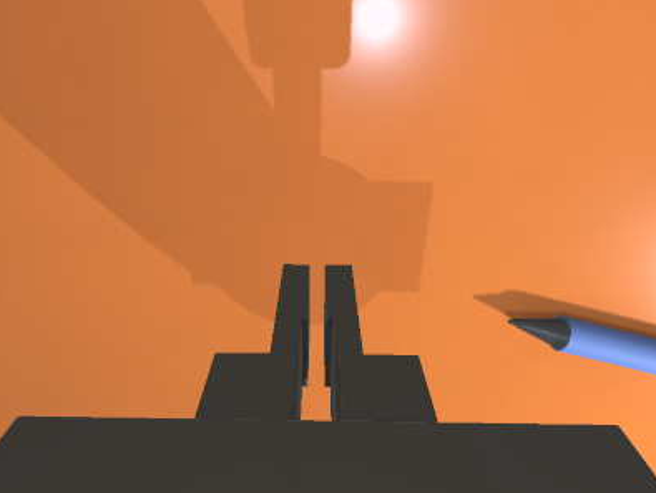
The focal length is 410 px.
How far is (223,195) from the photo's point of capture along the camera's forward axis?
7.15 inches

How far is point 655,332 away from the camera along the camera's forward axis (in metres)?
0.210

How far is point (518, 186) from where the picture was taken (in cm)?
17.5

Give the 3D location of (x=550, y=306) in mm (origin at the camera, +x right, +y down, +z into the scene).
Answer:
(106, 27, 205)

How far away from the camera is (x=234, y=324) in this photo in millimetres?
219

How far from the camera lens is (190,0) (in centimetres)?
14.3

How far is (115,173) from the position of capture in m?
0.178

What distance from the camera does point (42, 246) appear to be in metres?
0.199

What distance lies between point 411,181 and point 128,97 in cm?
12.1

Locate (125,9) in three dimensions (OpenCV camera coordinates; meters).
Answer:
(-0.076, -0.089, 0.145)

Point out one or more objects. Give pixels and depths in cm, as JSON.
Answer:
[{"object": "marker", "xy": [623, 349], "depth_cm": 19.6}]

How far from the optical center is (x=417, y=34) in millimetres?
147
